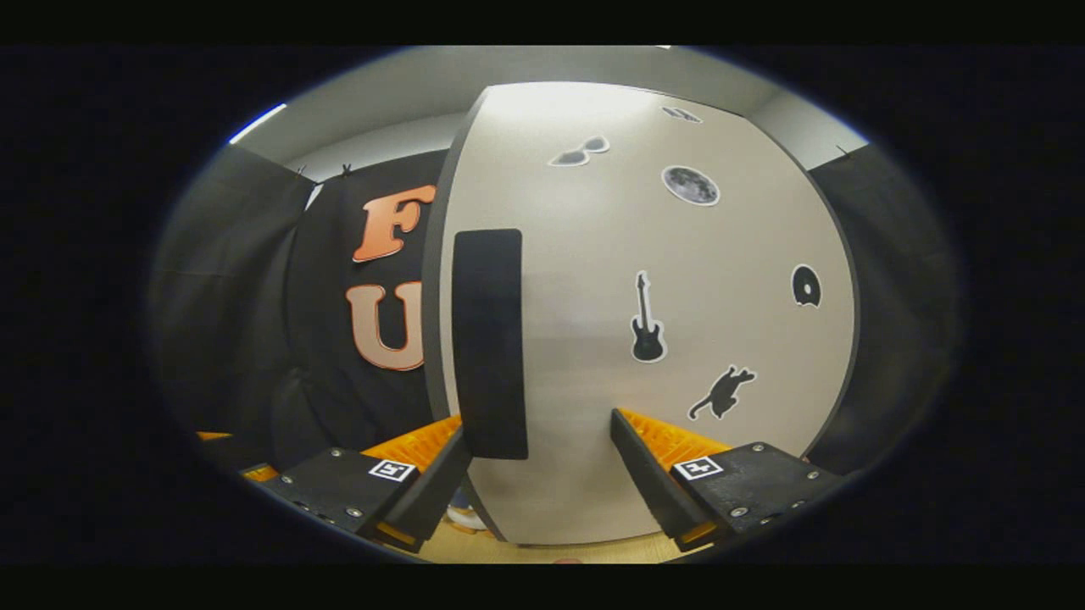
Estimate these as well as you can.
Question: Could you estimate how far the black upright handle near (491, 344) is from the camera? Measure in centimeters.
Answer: 11.6 centimeters

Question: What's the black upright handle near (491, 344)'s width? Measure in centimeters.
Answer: 3.3 centimeters

